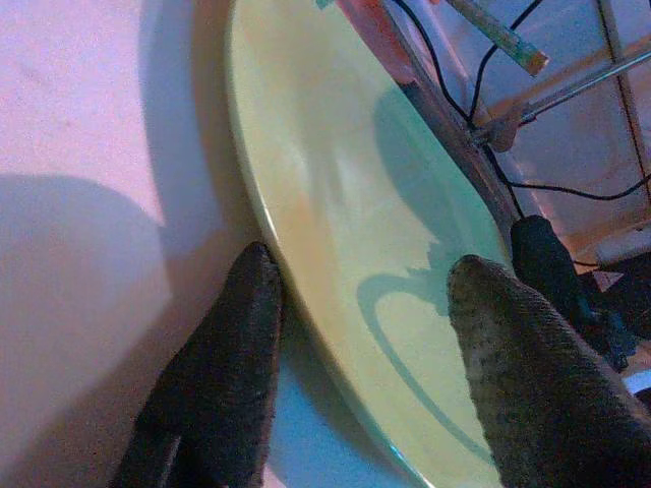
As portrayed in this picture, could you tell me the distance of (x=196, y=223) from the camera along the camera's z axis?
0.101 metres

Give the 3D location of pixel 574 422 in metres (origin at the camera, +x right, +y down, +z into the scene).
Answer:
(0.036, 0.026, 0.059)

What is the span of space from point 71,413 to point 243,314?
32 mm

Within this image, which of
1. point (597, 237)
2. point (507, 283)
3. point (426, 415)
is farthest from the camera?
point (597, 237)

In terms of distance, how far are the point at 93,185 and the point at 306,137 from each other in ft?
0.271

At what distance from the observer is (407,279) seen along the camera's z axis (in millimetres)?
170

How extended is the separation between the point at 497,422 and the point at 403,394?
4.7 centimetres

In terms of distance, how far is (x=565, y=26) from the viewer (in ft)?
1.647

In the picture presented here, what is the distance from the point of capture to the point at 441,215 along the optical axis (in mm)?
242

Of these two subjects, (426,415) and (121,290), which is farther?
(426,415)

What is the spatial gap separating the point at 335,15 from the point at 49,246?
189 millimetres

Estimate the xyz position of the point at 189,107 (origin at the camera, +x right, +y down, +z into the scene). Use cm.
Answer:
(-3.8, -3.8, 11.4)

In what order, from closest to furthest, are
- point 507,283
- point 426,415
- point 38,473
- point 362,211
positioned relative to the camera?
point 38,473 < point 507,283 < point 426,415 < point 362,211

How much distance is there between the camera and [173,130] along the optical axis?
4.21 inches

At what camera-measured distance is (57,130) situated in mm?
83

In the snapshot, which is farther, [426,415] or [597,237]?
[597,237]

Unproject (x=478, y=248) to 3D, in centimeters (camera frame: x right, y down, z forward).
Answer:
(9.4, 0.3, 25.6)

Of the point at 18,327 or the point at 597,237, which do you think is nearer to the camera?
the point at 18,327

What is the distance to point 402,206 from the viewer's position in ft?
0.677

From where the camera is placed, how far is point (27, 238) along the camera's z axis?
7.2 cm

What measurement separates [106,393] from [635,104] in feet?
2.307

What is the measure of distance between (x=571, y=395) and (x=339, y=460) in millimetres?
56

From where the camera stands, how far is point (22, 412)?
0.207 ft
